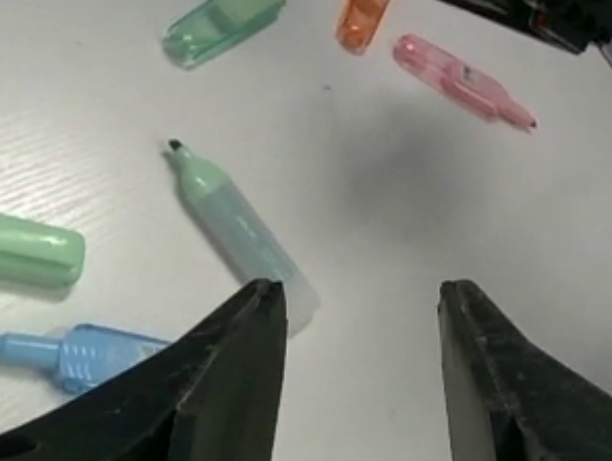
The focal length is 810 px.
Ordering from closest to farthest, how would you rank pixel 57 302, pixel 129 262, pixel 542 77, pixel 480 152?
pixel 57 302 < pixel 129 262 < pixel 480 152 < pixel 542 77

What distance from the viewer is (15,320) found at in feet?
1.049

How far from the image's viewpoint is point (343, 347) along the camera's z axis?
393 mm

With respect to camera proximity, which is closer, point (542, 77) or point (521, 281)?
point (521, 281)

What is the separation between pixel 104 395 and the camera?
0.308 feet

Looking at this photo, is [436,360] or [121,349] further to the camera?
[436,360]

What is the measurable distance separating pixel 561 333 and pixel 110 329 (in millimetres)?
277

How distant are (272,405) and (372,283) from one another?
0.287m

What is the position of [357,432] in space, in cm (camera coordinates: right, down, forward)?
(2.4, 9.3, 37.8)

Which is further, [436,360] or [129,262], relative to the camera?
[436,360]

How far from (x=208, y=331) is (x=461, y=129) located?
1.369 ft

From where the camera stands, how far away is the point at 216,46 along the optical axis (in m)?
0.425

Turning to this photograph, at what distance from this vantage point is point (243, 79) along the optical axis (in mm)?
431

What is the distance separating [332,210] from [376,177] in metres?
0.042

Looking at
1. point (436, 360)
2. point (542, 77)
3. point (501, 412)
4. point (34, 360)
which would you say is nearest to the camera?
point (501, 412)

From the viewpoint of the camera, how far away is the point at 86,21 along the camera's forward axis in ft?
1.292

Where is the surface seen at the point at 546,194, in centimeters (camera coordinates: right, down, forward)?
(16.2, -2.4, 53.2)

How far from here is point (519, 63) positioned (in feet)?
1.906

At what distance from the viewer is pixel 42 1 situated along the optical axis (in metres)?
0.385

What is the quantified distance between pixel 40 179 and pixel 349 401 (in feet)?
0.552

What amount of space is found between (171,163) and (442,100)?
0.667ft

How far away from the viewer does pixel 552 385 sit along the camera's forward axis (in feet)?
0.297

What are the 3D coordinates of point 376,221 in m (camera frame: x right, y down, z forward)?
(0.039, -0.005, 0.439)
